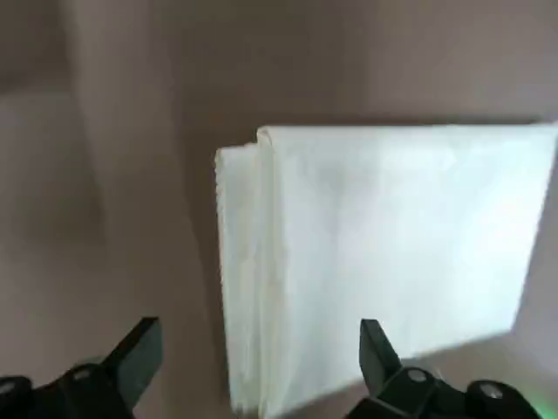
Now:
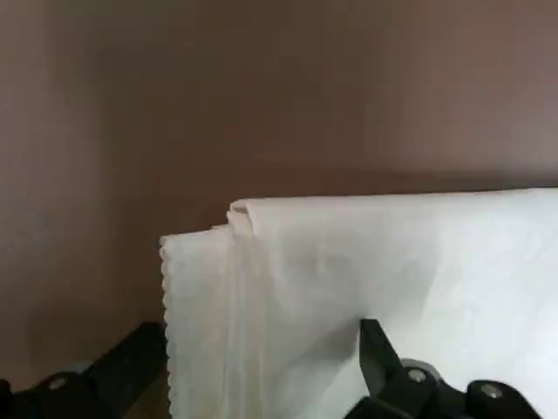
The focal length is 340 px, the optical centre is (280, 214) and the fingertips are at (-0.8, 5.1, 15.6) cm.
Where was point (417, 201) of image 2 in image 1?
[374, 131]
